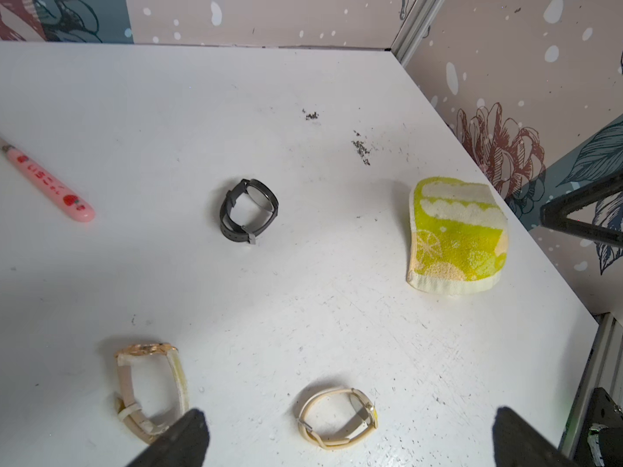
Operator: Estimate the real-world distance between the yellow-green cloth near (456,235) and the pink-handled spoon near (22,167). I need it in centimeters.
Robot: 43.8 centimeters
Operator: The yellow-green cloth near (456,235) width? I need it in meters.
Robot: 0.121 meters
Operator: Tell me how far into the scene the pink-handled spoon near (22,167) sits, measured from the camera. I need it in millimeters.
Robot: 248 millimeters
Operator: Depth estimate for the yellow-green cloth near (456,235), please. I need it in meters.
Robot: 0.379 meters
